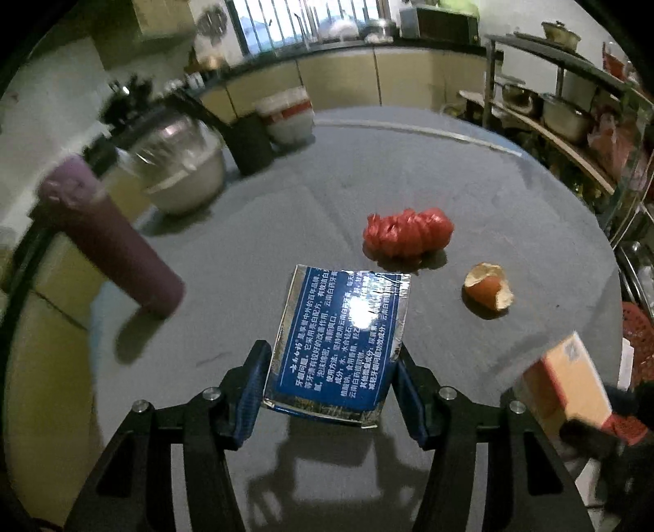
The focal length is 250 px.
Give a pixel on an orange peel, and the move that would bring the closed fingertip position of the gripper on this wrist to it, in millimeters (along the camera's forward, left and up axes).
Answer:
(488, 289), offset (50, -137, 27)

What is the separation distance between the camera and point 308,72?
3.295 feet

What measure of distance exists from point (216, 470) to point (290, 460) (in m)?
0.15

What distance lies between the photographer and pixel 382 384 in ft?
0.31

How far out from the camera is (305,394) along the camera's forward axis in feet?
0.31

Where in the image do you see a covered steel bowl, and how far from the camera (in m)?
(184, 168), 0.315 m

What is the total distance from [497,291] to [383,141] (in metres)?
0.35

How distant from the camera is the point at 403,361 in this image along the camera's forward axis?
9.6cm

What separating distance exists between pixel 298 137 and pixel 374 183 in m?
0.20

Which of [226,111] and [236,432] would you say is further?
[226,111]

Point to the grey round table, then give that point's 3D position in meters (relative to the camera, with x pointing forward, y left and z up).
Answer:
[408, 184], at (0.316, -0.113, 0.132)

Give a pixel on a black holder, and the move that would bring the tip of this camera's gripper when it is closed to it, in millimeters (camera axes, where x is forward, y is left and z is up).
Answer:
(252, 143), offset (246, 128, 273)

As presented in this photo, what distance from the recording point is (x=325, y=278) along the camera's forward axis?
0.12 metres

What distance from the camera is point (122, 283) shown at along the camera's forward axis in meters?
0.21

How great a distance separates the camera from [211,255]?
1.012 ft

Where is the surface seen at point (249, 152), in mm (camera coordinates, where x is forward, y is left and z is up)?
(385, 136, 226)

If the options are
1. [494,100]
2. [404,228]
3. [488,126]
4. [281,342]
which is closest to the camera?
[281,342]

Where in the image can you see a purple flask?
[110,238]

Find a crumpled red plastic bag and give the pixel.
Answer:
(408, 238)

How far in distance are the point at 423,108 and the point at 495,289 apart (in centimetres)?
150.0

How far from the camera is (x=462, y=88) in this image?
1.01 metres

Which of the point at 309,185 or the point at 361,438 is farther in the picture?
the point at 309,185

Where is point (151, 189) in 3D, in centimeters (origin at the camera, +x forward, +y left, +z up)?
(31.8, 28.7, 15.0)
